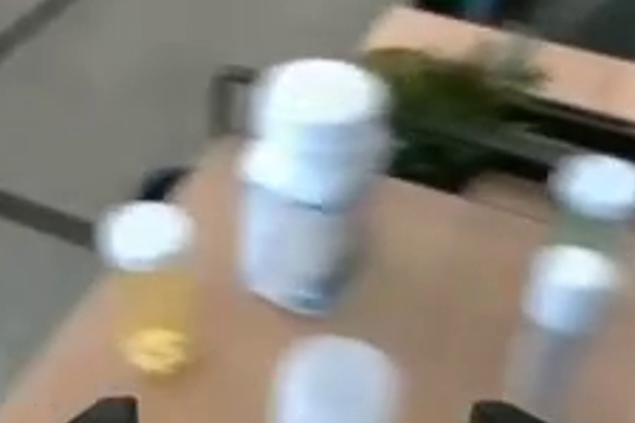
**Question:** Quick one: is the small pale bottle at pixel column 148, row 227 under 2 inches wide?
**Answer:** yes

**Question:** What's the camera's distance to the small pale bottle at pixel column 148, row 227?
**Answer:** Roughly 28.8 centimeters from the viewpoint.

